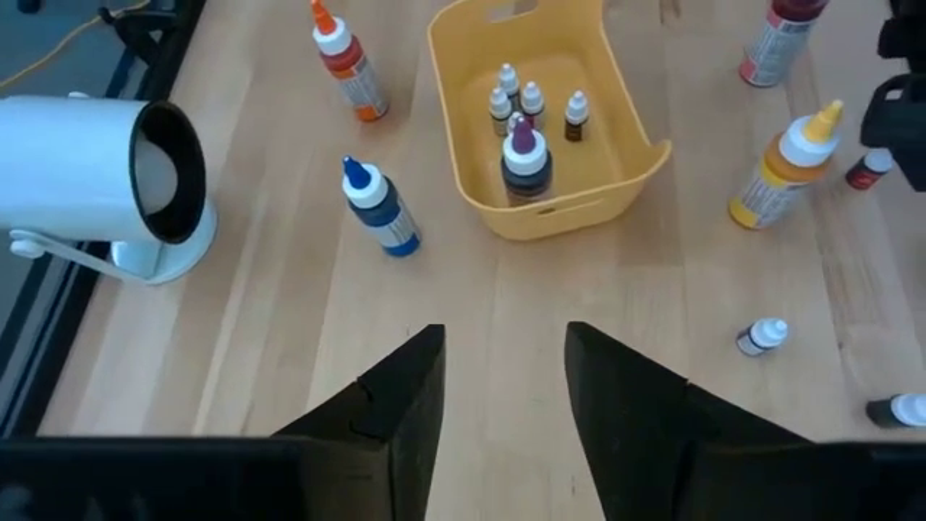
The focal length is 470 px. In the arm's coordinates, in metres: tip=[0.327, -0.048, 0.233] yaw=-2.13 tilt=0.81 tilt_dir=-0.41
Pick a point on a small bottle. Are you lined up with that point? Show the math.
Small bottle: at (374, 201)
Going straight down, the gripper lands at: (539, 441)
Offset right in the picture ≈ -0.098 m
Offset up in the picture ≈ 0.147 m
Picture right, in the arm's axes = (cos(yaw), sin(yaw)) = (cos(-2.13), sin(-2.13)) = (-0.531, -0.848)
Picture up, in the arm's axes = (-sin(yaw), cos(yaw)) = (0.848, -0.531)
Move = offset right · picture right + offset up · picture up = -0.098 · (-0.531, -0.848) + 0.147 · (0.848, -0.531) = (0.177, 0.005) m
Goal = tip + move = (0.327, -0.048) + (0.177, 0.005) = (0.504, -0.043) m
Distance to move = √(0.177² + 0.005²) = 0.177 m
Lined up (within 0.02 m)? 0.177 ≥ 0.02, so no
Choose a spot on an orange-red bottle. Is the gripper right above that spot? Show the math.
Orange-red bottle: at (345, 60)
Going straight down, the gripper lands at: (539, 441)
Offset right in the picture ≈ -0.137 m
Offset up in the picture ≈ 0.292 m
Picture right, in the arm's axes = (cos(yaw), sin(yaw)) = (cos(-2.13), sin(-2.13)) = (-0.531, -0.848)
Picture up, in the arm's axes = (-sin(yaw), cos(yaw)) = (0.848, -0.531)
Move = offset right · picture right + offset up · picture up = -0.137 · (-0.531, -0.848) + 0.292 · (0.848, -0.531) = (0.320, -0.039) m
Goal = tip + move = (0.327, -0.048) + (0.320, -0.039) = (0.647, -0.087) m
Distance to move = √(0.320² + (-0.039)²) = 0.322 m
Lined up (within 0.02 m)? 0.322 ≥ 0.02, so no
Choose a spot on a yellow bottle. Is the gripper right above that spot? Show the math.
Yellow bottle: at (792, 167)
Going straight down, the gripper lands at: (539, 441)
Offset right in the picture ≈ 0.167 m
Offset up in the picture ≈ 0.146 m
Picture right, in the arm's axes = (cos(yaw), sin(yaw)) = (cos(-2.13), sin(-2.13)) = (-0.531, -0.848)
Picture up, in the arm's axes = (-sin(yaw), cos(yaw)) = (0.848, -0.531)
Move = offset right · picture right + offset up · picture up = 0.167 · (-0.531, -0.848) + 0.146 · (0.848, -0.531) = (0.035, -0.219) m
Goal = tip + move = (0.327, -0.048) + (0.035, -0.219) = (0.362, -0.267) m
Distance to move = √(0.035² + (-0.219)²) = 0.222 m
Lined up (within 0.02 m)? 0.222 ≥ 0.02, so no
